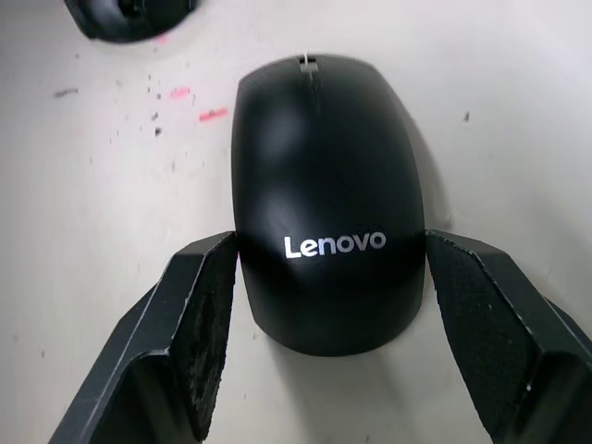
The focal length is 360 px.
**Who's closer to the camera, the mouse cover @ <326, 199> or point <130, 35>?
A) the mouse cover @ <326, 199>
B) point <130, 35>**
A

**From the camera, how far is point <370, 183>?
A) 60 millimeters
B) 101 millimeters**
B

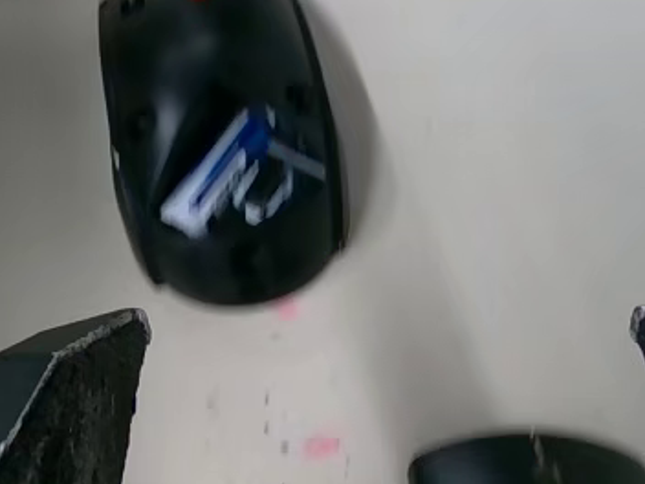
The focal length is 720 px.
**Who's closer to the camera, point <70, 356> or the blue-and-white battery @ <226, 176>?
A) the blue-and-white battery @ <226, 176>
B) point <70, 356>**
B

**From the camera, how far is point <297, 417>?
A) 52 millimeters
B) 94 millimeters
C) 170 millimeters
D) 29 millimeters**
C

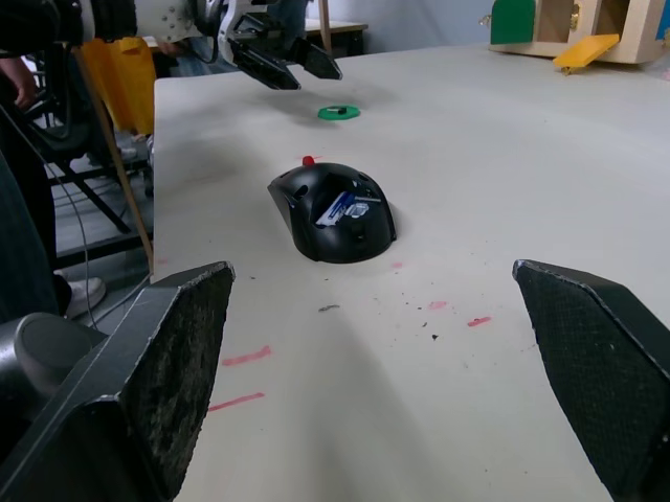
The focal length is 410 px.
**Who's closer to the camera, point <169, 455> or the blue-and-white battery @ <335, 206>?
A) point <169, 455>
B) the blue-and-white battery @ <335, 206>**
A

**From the camera, how far is point <385, 314>?
A) 100 millimeters
B) 183 millimeters**
B

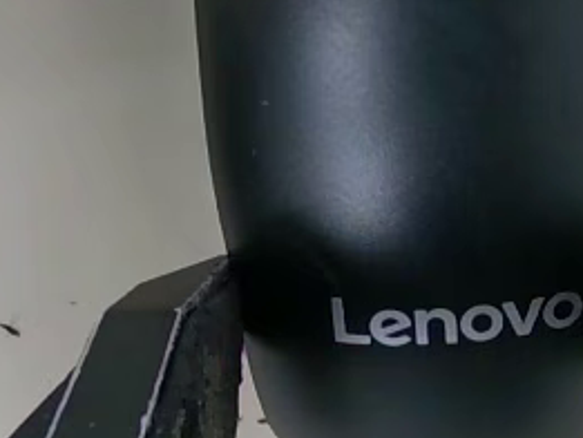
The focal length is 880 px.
**From the camera, how far is the cover @ <425, 99>?
A) 334 millimeters
B) 169 millimeters
C) 85 millimeters
D) 662 millimeters**
C

